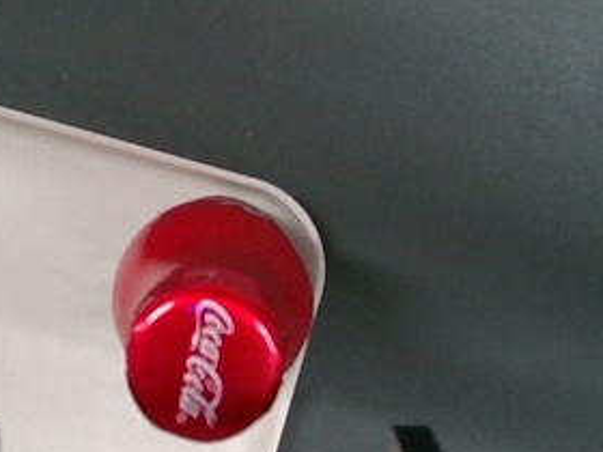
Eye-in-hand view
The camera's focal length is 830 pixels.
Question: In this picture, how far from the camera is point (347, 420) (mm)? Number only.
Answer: 329

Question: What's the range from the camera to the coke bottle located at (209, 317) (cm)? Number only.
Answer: 15.6

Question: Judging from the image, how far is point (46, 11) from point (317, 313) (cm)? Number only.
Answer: 15.6

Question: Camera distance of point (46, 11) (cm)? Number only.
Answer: 30.8

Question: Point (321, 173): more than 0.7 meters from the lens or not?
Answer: No.

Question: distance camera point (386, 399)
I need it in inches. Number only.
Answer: 13.0

